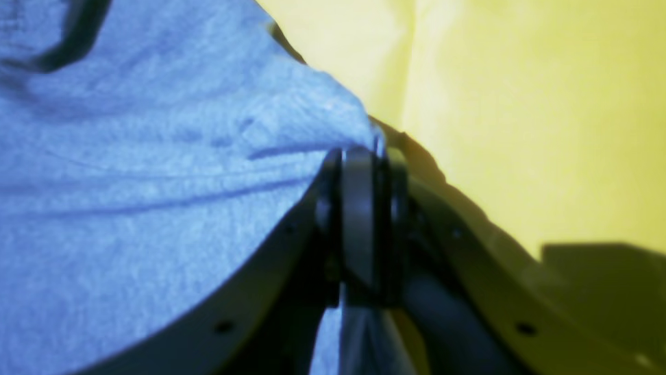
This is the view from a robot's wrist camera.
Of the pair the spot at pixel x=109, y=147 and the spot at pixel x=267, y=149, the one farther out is the spot at pixel x=109, y=147.
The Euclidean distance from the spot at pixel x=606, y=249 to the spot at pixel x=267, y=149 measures 13 cm.
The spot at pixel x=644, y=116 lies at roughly 13 cm from the camera.
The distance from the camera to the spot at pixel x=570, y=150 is 13 cm.
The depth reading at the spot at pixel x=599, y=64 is 13 cm.
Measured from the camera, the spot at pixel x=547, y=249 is 13 cm away.
